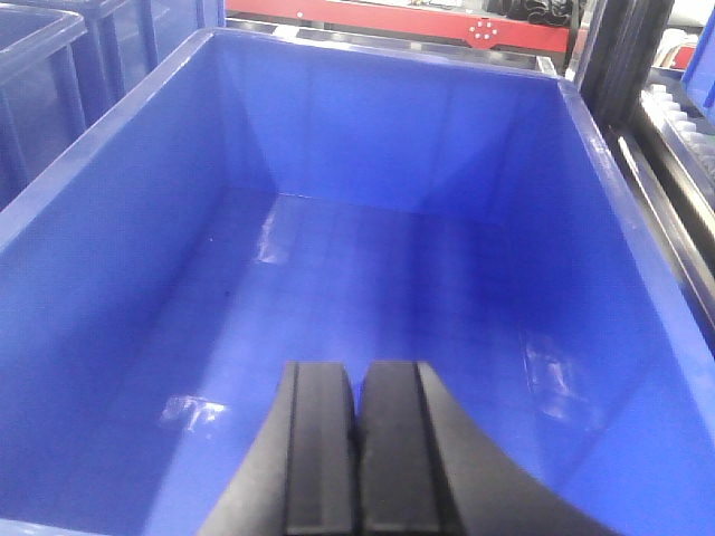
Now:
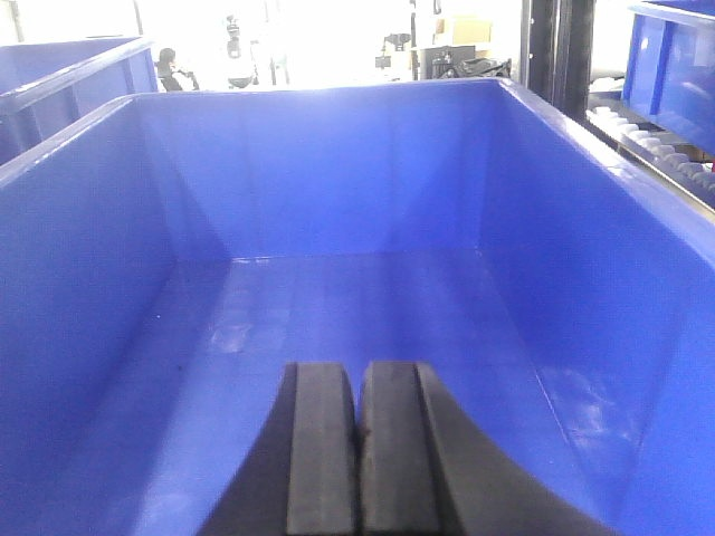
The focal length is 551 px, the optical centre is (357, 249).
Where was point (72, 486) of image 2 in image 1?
[137, 380]
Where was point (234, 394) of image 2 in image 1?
[270, 327]
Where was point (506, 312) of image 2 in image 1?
[512, 296]
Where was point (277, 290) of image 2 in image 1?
[315, 234]
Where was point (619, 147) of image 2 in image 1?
[662, 139]
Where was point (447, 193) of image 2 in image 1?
[485, 173]
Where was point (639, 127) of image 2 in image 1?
[688, 117]
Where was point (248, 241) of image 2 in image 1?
[295, 180]
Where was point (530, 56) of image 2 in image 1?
[600, 26]
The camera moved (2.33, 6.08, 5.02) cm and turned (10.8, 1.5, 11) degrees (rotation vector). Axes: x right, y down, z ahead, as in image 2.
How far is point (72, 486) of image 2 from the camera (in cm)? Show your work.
Match in image 1: (137, 380)
Lens distortion: small
Corrected for the turn = (137, 380) rotated by (-10.8, -1.5, -11) degrees = (145, 544)
Shift in x = 145 - 72 = 73 px
Pixels from centre = 145 - 357 = -212 px
Depth = (focal length × move right - pixels from centre × move ahead) / shift = (551 × 2.33 - (-212) × 5.02) / 73 = (1283.83 - (-1064.24)) / 73 = 2348.07 / 73 = 32.2 cm
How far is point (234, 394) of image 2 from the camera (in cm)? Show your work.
Match in image 1: (270, 327)
Lens distortion: small
Corrected for the turn = (270, 327) rotated by (-10.8, -1.5, -11) degrees = (278, 455)
Shift in y = 455 - 394 = 61 px
Pixels from centre = 455 - 249 = 206 px
Depth = (focal length × move down - pixels from centre × move ahead) / shift = (551 × 6.08 - 206 × 5.02) / 61 = (3350.08 - 1034.12) / 61 = 2315.96 / 61 = 38.0 cm
